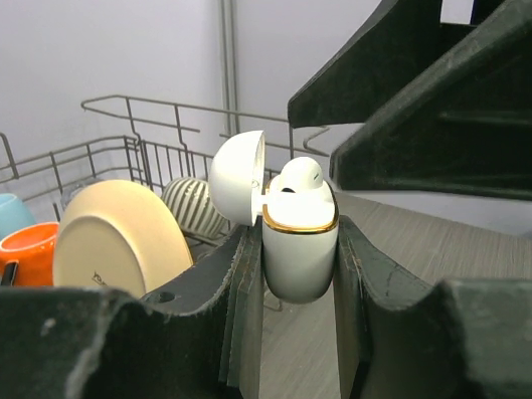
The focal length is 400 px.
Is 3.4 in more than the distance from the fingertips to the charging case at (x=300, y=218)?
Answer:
Yes.
